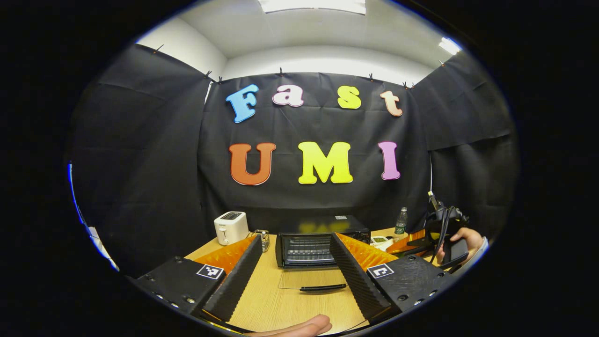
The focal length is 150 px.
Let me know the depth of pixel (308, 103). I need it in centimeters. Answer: 93.1
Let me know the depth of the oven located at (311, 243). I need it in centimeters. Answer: 59.5
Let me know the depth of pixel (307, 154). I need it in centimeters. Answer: 89.7
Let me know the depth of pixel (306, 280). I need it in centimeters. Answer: 37.7
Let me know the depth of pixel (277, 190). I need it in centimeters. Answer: 86.2
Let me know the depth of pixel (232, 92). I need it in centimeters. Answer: 92.6
